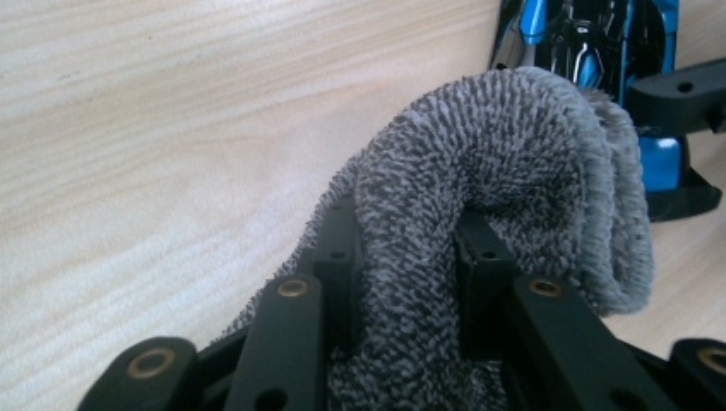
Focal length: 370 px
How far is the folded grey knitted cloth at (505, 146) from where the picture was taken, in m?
0.076 meters
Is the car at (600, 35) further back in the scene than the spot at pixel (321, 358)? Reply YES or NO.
YES
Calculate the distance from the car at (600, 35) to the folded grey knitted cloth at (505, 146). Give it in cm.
8.2 centimeters
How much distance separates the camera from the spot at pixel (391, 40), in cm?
14.9 centimeters
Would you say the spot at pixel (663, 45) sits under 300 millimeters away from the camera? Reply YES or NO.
YES
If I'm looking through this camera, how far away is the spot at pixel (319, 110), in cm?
13.4 centimeters
